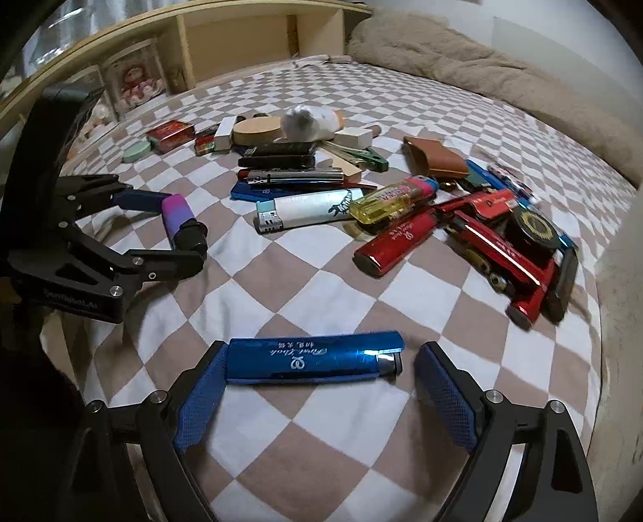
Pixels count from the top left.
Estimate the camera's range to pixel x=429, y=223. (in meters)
0.170
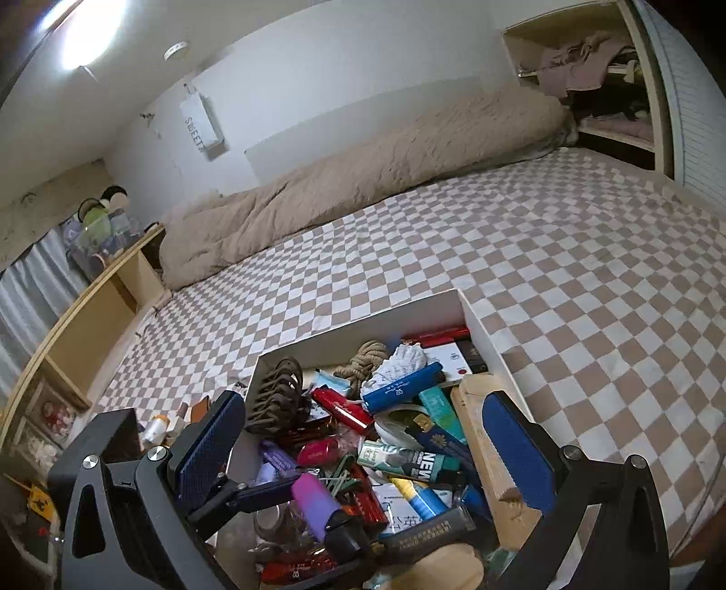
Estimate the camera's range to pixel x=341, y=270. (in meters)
0.673
